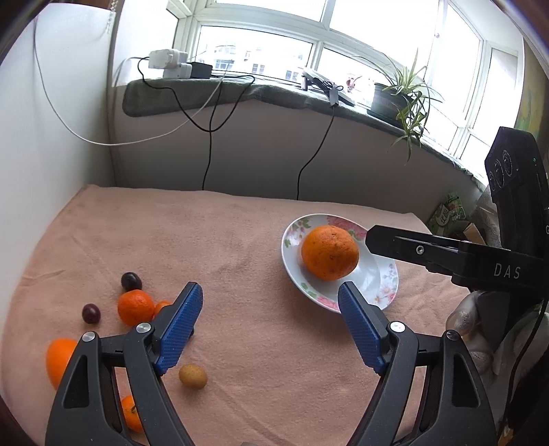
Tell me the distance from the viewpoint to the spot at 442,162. In camera coordinates, the spot at 442,162 has a depth of 55.3 cm.
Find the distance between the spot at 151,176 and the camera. The camera sees the spot at 151,176 at a depth of 45.8 cm.
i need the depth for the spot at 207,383 In this image, the depth of the spot at 207,383 is roughly 14.8 cm.
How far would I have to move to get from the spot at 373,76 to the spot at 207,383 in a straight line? A string stretched from the spot at 373,76 to the spot at 207,383 would measure 156.4 cm.
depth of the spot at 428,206 Along the camera's viewing axis, the spot at 428,206 is 69.6 cm out.
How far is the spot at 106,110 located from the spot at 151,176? Measured in 3D, the distance from the spot at 106,110 to the spot at 151,176 is 21.5 cm.
